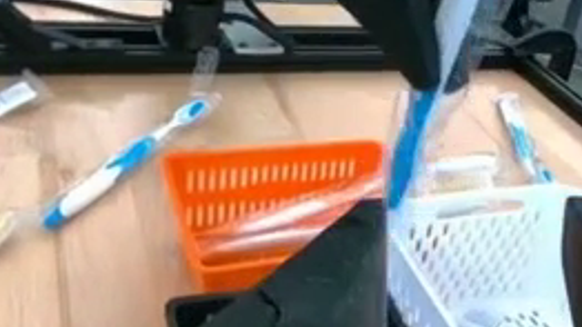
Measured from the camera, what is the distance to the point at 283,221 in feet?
1.502

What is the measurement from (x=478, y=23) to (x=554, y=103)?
1.794 feet

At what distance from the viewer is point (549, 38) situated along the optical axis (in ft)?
2.610

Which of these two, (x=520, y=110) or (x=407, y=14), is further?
(x=520, y=110)

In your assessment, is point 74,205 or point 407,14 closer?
point 407,14

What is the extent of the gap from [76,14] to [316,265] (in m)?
0.724

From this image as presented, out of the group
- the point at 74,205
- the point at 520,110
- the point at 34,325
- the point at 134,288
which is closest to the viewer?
the point at 34,325

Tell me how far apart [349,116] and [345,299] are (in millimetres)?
586

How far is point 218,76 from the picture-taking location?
0.688 m

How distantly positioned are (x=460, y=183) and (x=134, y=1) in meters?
0.481

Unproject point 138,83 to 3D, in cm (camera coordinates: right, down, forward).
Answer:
(-13.1, -7.2, 65.4)

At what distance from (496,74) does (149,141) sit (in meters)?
0.404

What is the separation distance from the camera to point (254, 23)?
717 millimetres

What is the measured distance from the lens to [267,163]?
0.485 meters

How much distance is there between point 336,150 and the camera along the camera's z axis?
19.58 inches

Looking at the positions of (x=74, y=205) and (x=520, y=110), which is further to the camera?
(x=520, y=110)

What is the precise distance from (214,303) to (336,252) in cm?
29.5

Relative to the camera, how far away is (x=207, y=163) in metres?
0.472

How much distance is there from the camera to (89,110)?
608mm

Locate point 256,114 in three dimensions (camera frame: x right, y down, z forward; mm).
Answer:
(-28, -44, 636)

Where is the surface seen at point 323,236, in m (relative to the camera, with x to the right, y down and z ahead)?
(0.004, 0.009, 0.091)

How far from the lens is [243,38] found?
0.707 metres

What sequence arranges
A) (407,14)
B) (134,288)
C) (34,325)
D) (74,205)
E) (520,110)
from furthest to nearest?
(520,110) > (74,205) > (134,288) > (34,325) > (407,14)
